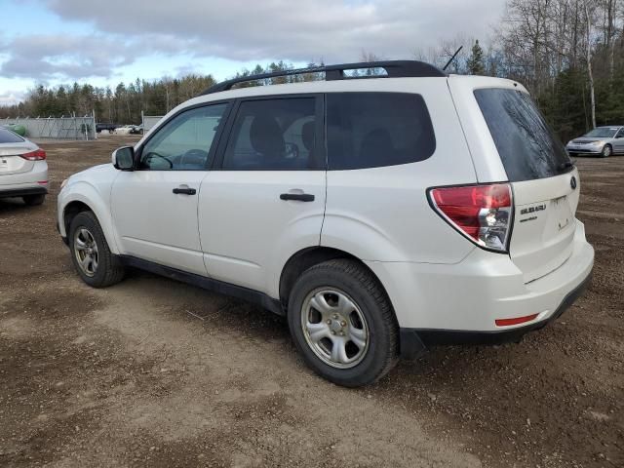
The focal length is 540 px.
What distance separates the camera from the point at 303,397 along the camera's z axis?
3273mm

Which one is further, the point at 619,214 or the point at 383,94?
the point at 619,214

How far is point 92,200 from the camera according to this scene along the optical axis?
4.96 metres

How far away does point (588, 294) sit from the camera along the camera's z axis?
4.90m

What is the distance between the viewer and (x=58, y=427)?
2.98 m

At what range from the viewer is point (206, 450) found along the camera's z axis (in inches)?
109

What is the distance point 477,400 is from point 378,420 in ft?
2.09

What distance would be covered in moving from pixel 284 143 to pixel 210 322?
1689mm

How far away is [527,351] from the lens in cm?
378

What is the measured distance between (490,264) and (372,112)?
112 centimetres

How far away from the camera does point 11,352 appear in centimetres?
392

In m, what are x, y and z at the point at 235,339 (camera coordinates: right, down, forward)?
(-0.58, 0.80, 4.07)

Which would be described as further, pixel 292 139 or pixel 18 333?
pixel 18 333

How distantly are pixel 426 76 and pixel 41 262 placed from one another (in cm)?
514

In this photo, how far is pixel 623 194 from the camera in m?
11.5

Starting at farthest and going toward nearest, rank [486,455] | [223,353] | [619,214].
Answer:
1. [619,214]
2. [223,353]
3. [486,455]

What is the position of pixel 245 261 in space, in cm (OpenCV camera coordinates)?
(-46, 19, 372)

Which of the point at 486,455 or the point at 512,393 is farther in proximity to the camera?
the point at 512,393

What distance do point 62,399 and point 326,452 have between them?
1.67 meters

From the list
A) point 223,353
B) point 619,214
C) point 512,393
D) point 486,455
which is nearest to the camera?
point 486,455

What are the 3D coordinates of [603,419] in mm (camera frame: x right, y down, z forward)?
(1604, 1024, 2973)

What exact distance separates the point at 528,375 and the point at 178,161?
2969 millimetres

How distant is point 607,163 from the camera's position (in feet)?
69.3
